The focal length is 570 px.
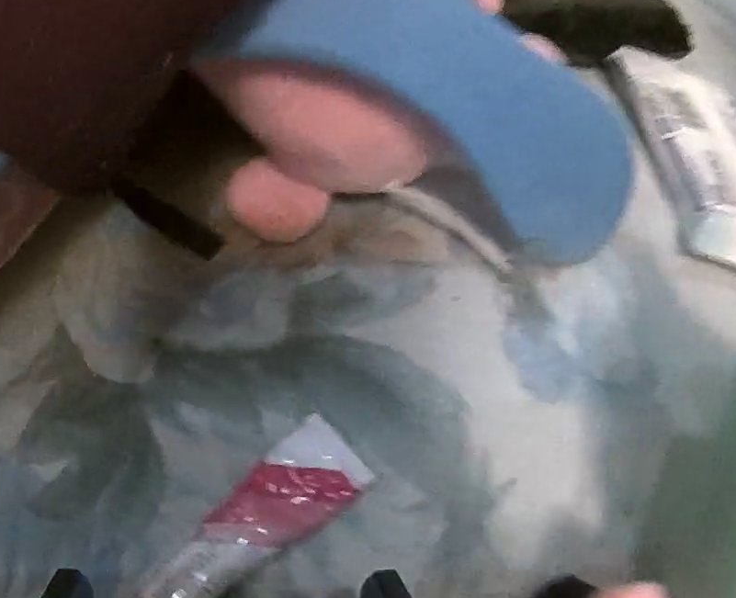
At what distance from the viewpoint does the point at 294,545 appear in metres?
0.14

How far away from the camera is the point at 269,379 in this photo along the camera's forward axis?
0.17m

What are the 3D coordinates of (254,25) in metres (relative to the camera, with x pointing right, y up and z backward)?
(-0.021, 0.062, -0.114)

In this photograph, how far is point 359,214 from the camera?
0.20 meters

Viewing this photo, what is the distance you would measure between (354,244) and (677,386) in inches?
4.85

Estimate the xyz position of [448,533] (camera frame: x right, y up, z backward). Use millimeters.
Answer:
(25, -64, -149)

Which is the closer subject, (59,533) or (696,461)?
(59,533)

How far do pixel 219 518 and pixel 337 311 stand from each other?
0.242 feet

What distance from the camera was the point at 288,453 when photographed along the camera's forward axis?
148 mm

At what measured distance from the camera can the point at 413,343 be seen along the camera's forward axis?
0.577 ft

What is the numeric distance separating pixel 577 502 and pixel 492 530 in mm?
29

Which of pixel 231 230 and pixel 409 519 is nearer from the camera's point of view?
pixel 409 519

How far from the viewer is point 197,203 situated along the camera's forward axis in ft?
0.61

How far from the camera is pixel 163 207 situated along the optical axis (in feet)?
0.59

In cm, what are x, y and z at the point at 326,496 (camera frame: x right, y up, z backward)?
(-1.0, -5.1, -14.2)

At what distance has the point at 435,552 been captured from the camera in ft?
0.48

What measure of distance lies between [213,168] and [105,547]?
13.1 cm

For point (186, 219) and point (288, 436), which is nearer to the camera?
point (288, 436)

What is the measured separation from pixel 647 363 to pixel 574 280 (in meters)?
0.04

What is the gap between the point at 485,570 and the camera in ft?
0.47

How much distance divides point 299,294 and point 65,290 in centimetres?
8.1
